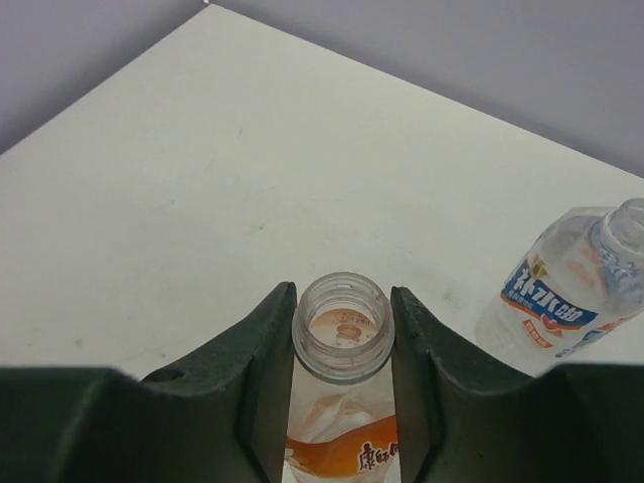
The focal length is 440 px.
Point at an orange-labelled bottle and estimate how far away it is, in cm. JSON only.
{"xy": [341, 443], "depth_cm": 14.1}
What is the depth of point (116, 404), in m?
0.040
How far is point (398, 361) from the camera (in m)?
0.117
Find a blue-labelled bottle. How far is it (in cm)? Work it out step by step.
Position in the image: (578, 287)
Edges: (544, 230), (608, 333)
Apparent size = √((608 − 544)² + (333 − 230)²) = 121 px
Real size ≈ 7.0 cm
Distance = focal length × real size / apparent size = 440 × 7.0 / 121 = 25.5 cm
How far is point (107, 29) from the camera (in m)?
0.519
